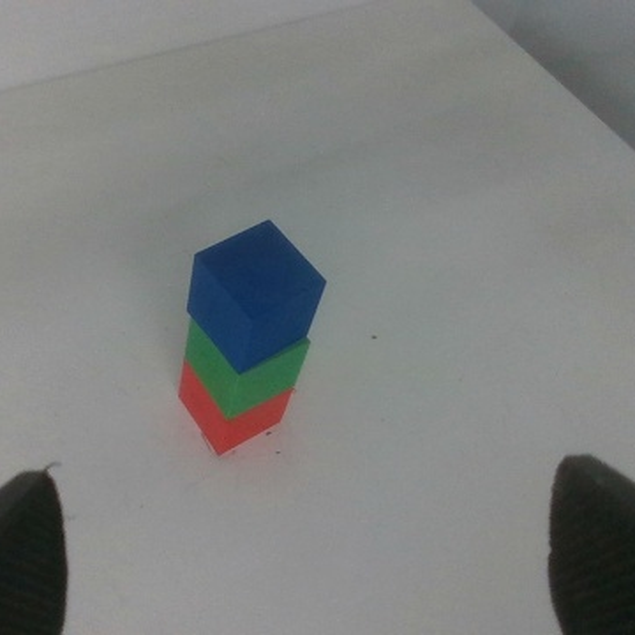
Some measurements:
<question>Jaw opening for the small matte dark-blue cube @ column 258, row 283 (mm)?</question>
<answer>68 mm</answer>
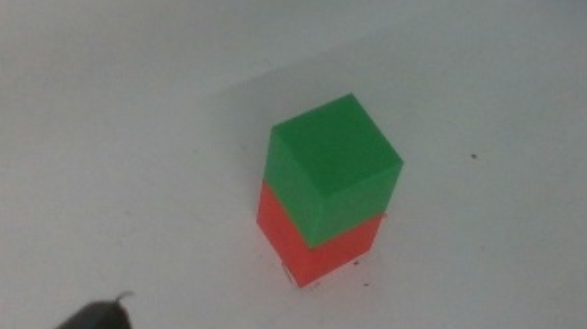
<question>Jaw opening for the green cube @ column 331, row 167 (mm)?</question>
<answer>67 mm</answer>
